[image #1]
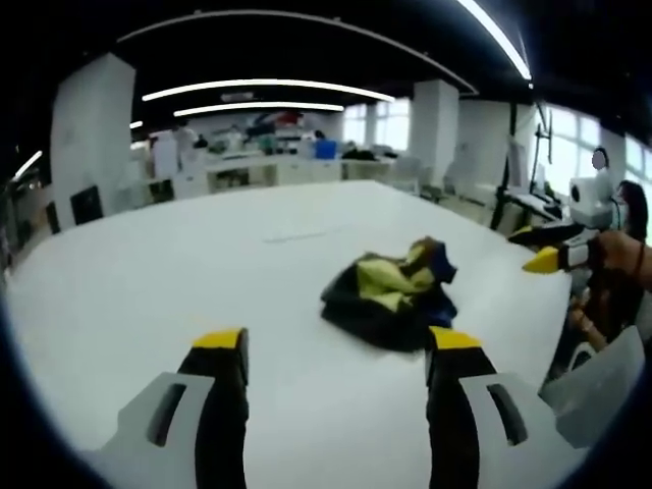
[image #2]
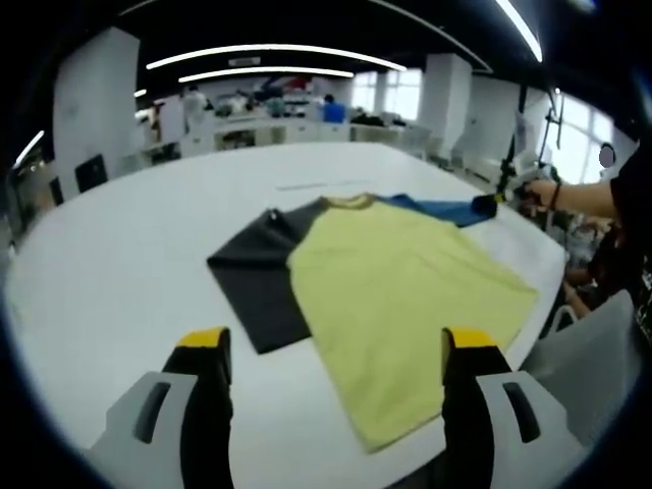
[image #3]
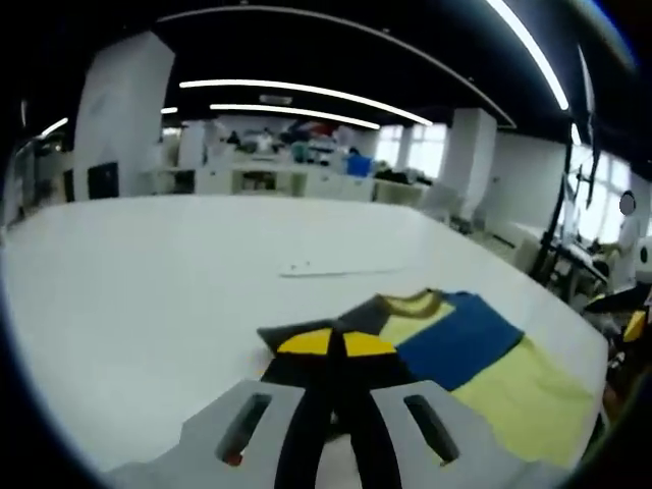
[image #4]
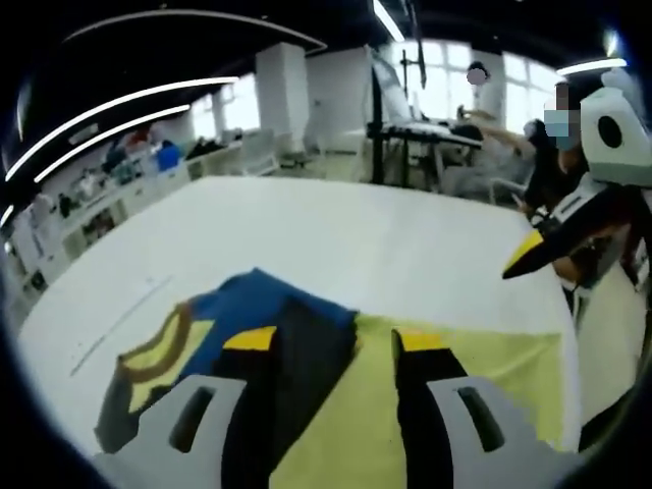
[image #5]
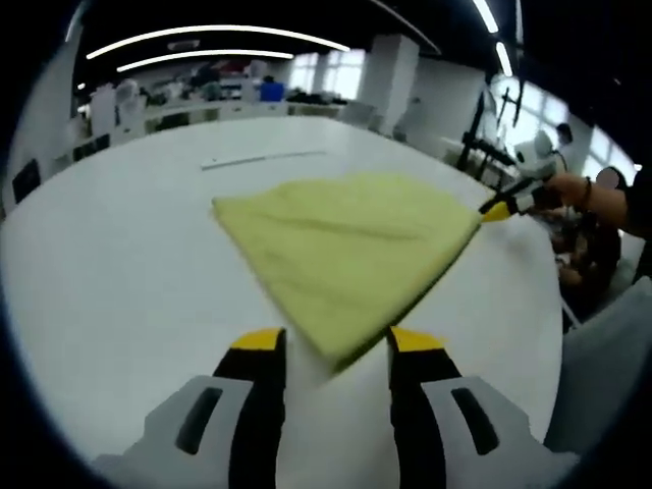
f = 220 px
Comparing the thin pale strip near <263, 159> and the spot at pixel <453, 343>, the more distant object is the thin pale strip near <263, 159>.
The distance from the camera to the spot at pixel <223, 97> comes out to 13.5 ft.
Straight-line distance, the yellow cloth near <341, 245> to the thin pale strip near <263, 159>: 0.9 ft.
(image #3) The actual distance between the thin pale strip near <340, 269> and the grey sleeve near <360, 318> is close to 0.5 ft.
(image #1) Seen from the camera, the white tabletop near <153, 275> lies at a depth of 1.1 ft.
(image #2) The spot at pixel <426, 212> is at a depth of 1.5 ft.
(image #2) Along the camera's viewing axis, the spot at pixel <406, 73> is 13.5 ft out.
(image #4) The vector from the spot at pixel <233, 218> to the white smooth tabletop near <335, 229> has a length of 0.8 ft.
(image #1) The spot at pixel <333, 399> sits 0.6 ft from the camera.
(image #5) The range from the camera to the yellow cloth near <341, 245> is 0.7 ft.
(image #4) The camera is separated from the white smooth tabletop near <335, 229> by 1.2 ft.
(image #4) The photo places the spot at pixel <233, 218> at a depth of 1.4 ft.
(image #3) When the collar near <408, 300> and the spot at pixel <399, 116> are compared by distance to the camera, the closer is the collar near <408, 300>.
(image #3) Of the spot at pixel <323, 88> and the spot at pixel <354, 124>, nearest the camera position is the spot at pixel <323, 88>.
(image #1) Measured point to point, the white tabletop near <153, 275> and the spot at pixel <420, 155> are 15.5 ft apart.
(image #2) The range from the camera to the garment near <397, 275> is 1.0 ft.
